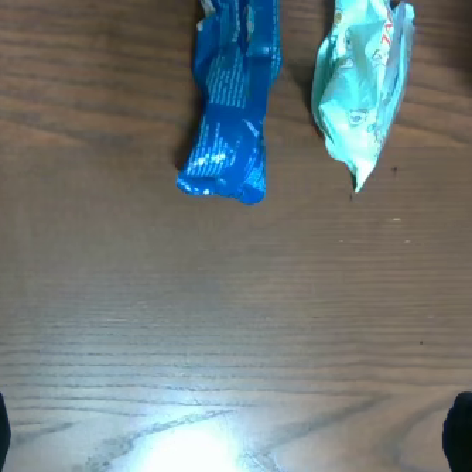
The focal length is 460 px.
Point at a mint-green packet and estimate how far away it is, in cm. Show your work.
Position in the image: (366, 47)
Opposite edges: (312, 85), (400, 100)
Span in the image = √((400 - 312)² + (100 - 85)²) = 89 px
True span ≈ 5.7 cm
Depth = focal length · true span / span in the image = 460 · 5.7 / 89 = 29.5 cm
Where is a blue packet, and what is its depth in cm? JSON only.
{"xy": [238, 62], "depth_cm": 27.4}
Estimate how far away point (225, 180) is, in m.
0.28
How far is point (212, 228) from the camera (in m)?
0.31
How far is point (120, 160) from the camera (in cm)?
29.5
